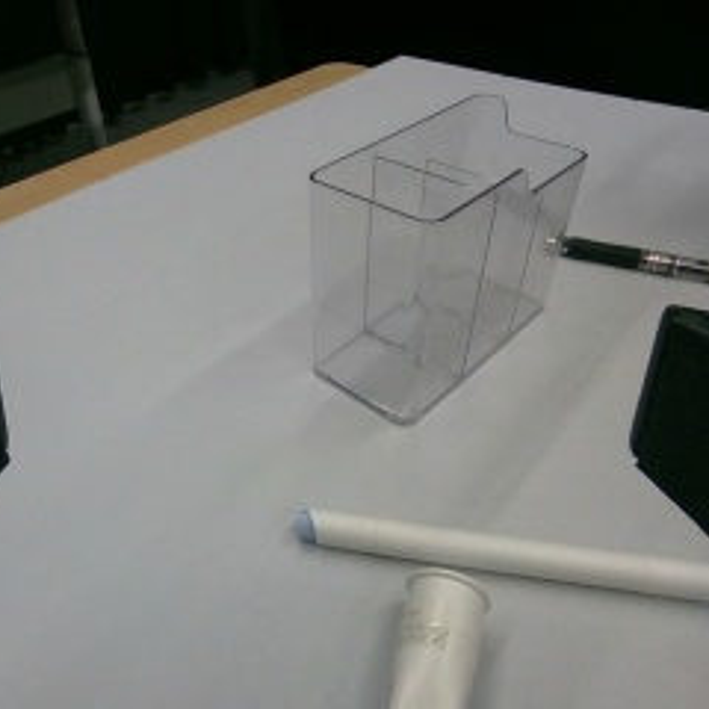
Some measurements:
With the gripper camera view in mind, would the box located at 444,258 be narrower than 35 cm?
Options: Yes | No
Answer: Yes
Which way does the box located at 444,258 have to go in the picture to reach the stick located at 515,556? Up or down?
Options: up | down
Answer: down
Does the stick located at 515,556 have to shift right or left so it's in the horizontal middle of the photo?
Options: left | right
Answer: left
